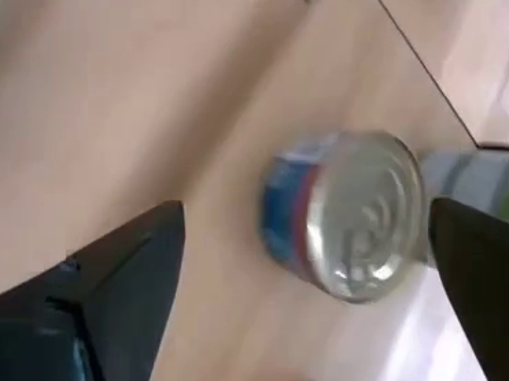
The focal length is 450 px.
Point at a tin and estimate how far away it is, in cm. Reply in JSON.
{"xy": [343, 198], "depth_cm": 21.7}
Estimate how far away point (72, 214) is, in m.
0.221
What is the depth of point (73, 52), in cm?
21.6
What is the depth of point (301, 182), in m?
0.219
